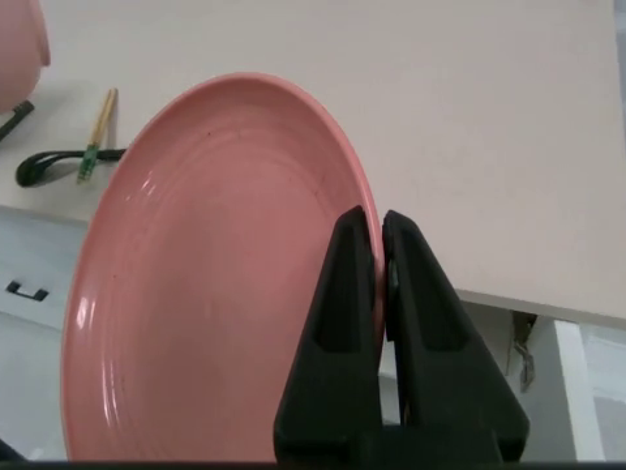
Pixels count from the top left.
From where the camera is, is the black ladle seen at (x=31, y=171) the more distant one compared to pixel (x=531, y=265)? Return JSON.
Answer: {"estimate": true}
